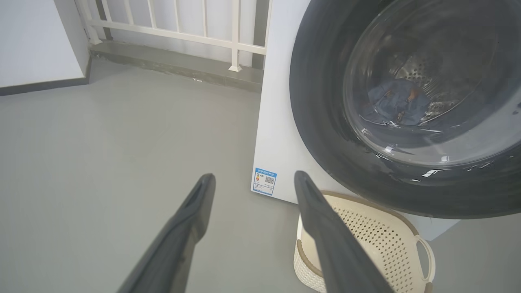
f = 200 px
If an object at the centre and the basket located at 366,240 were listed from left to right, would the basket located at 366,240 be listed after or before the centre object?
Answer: after
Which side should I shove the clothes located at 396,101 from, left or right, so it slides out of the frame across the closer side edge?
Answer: left
